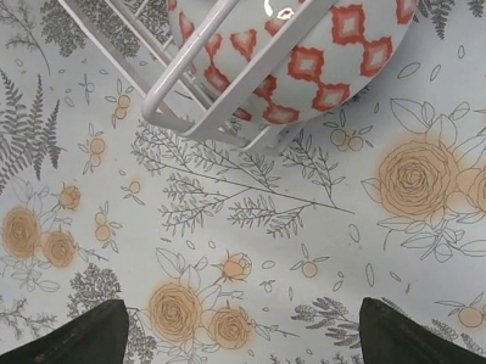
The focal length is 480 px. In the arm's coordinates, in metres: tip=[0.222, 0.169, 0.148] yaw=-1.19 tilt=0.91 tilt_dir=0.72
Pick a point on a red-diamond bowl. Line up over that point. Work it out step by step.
Red-diamond bowl: pixel (347, 39)
Spot straight below the gripper: (340, 275)
Gap right in the image: about 0.023 m
Gap up in the image: about 0.097 m
Image right, in the arm's axes = (cos(yaw), sin(yaw)) = (cos(-1.19), sin(-1.19)) = (0.372, -0.928)
Image up, in the arm's axes = (-sin(yaw), cos(yaw)) = (0.928, 0.372)
Move = gap right * image right + gap up * image up = 0.023 * (0.372, -0.928) + 0.097 * (0.928, 0.372) = (0.099, 0.015) m
New position = tip + move = (0.222, 0.169) + (0.099, 0.015) = (0.321, 0.184) m
Length of the move = sqrt(0.099^2 + 0.015^2) = 0.100 m
Lined up before the move (within 0.02 m)? 0.100 >= 0.02, so no
